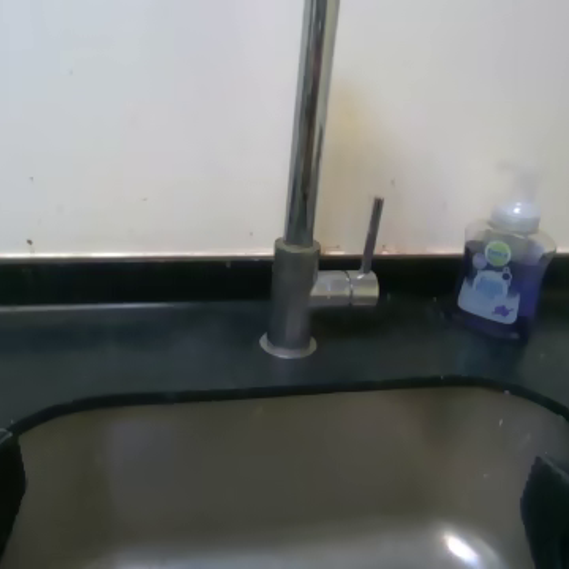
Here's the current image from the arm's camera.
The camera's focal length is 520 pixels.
### Would a leftward swipe starting at the soap bottle at (504, 274), as seen by the camera, head toward the faucet at (307, 190)?
a: yes b: no
a

### To have a horizontal scan of the image reach the faucet at (307, 190) only after the soap bottle at (504, 274), should it begin at the left or right edge?
a: left b: right
b

